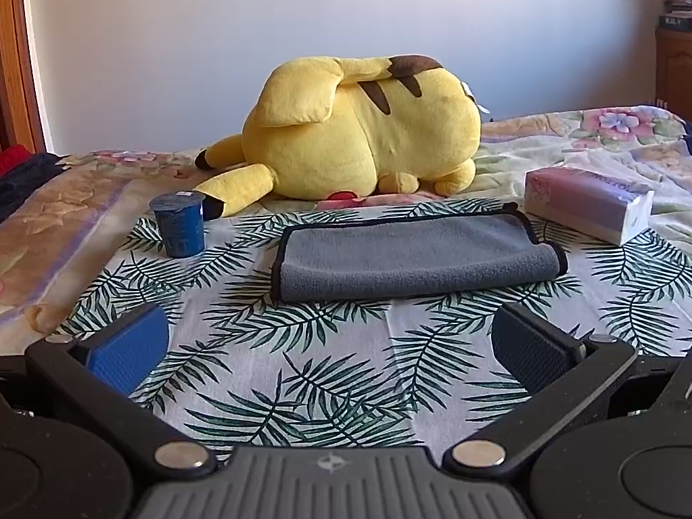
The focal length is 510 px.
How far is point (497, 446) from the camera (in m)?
0.061
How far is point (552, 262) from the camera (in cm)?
46.1
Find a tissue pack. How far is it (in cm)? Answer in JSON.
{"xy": [590, 204], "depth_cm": 54.8}
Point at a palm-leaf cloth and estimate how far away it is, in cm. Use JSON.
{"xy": [316, 365], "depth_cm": 38.2}
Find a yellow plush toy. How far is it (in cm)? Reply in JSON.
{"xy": [363, 134], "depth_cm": 77.5}
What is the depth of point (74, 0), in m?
1.652
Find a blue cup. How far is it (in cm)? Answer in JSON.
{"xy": [178, 224], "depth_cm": 56.7}
